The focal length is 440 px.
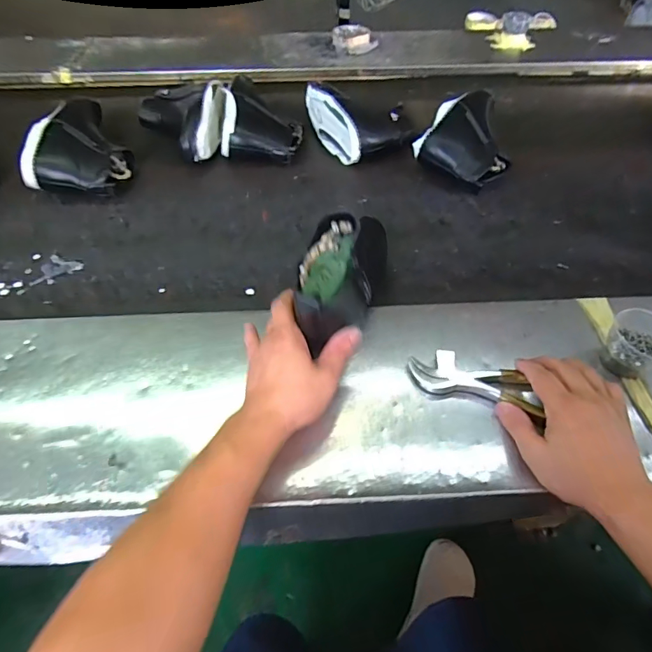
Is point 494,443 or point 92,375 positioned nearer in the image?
point 494,443

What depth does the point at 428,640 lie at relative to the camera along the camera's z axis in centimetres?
52.9

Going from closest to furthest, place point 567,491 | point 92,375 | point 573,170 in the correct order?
point 567,491 < point 92,375 < point 573,170

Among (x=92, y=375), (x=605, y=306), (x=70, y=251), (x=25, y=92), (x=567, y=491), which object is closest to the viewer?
(x=567, y=491)

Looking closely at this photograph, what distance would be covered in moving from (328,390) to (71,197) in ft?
2.017

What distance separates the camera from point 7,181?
746 millimetres

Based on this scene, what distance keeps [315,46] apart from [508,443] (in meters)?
0.981

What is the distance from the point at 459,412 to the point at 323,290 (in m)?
0.187

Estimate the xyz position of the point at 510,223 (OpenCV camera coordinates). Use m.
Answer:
(0.286, -0.159, 0.681)

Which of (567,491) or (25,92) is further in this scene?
(25,92)

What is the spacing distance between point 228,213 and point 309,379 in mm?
400

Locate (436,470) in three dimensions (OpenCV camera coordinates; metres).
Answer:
(0.102, 0.134, 0.406)

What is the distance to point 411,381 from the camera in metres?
0.459

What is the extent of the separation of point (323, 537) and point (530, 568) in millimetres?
897

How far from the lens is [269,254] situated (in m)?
0.638

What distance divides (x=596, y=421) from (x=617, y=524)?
3.12 inches

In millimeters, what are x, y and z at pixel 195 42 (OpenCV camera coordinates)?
(-311, -676, 1047)

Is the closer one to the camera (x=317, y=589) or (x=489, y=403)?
(x=489, y=403)

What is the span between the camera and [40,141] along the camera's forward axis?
698mm

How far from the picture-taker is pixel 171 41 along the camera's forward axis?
1.021 meters

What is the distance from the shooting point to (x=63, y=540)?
1.261 ft

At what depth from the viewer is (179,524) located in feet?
0.973

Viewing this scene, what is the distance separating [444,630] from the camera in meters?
0.525
